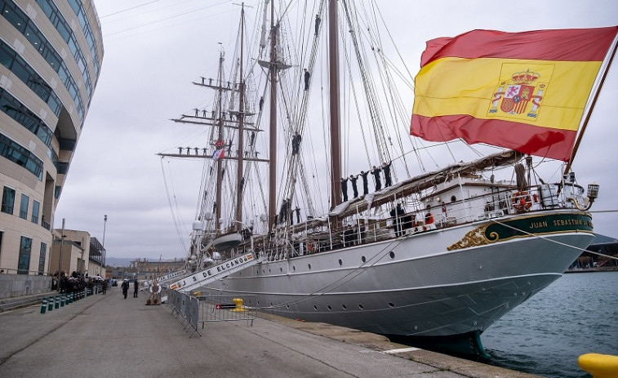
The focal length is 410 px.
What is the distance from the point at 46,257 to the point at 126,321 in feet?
88.3

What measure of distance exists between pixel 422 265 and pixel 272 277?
9.41m

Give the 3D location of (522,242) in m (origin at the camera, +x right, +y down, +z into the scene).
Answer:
(5.23, 1.30, 10.06)

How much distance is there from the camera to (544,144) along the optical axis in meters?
8.23

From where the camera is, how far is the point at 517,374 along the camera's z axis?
5980mm

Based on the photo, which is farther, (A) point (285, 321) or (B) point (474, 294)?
(A) point (285, 321)

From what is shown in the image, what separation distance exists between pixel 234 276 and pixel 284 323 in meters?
13.7

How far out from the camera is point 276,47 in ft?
100

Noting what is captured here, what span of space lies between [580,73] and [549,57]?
0.79 metres

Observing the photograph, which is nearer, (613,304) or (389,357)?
(389,357)

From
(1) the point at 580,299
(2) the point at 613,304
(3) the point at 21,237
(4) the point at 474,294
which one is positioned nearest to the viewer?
(4) the point at 474,294

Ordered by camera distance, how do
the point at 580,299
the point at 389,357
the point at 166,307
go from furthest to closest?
the point at 580,299 → the point at 166,307 → the point at 389,357

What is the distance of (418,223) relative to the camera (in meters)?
12.4

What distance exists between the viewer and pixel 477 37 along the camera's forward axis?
33.4 ft

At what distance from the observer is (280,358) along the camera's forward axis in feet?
24.0

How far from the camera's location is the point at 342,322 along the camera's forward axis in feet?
47.3

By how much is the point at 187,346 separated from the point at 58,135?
124 ft

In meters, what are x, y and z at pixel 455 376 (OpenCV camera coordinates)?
(2.13, 2.73, 5.95)

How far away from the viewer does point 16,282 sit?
24891mm

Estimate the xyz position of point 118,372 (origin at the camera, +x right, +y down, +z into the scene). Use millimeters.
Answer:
(-2956, 2855, 6371)

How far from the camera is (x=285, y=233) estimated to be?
1886 cm

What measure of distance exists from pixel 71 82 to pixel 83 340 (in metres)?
29.3

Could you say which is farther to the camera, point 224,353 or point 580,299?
point 580,299
